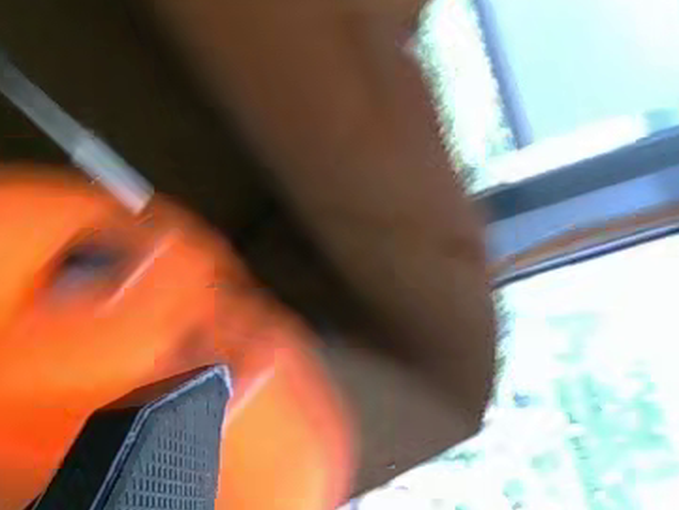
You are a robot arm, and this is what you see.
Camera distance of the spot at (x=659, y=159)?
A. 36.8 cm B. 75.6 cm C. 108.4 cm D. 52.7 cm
C.
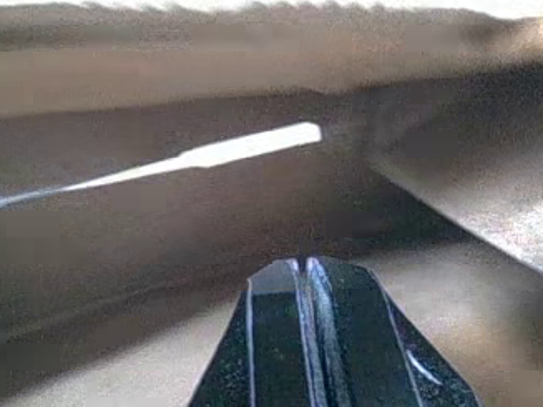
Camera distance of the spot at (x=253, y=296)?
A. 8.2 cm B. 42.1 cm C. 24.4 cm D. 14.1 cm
A.
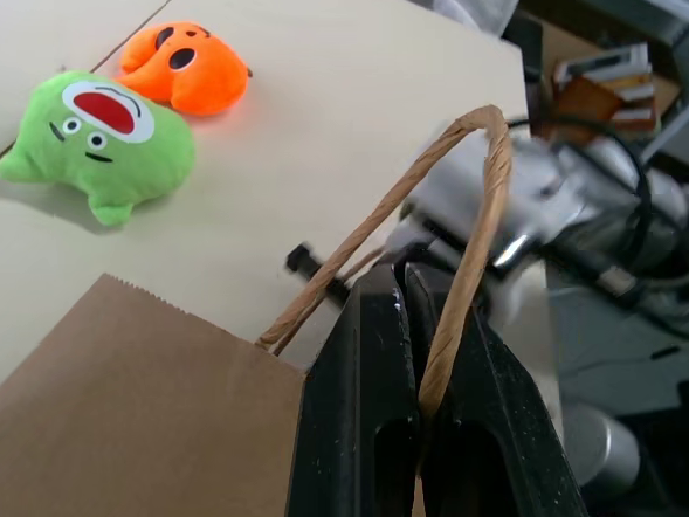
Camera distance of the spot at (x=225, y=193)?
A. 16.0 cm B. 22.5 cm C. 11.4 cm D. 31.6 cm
D.
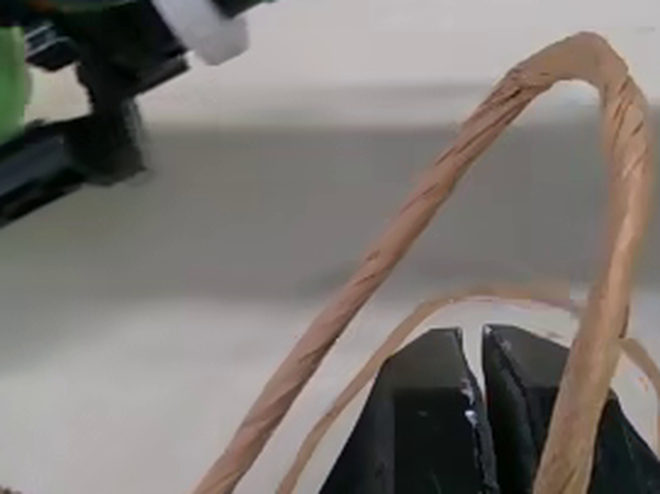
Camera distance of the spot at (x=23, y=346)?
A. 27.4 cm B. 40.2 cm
A.
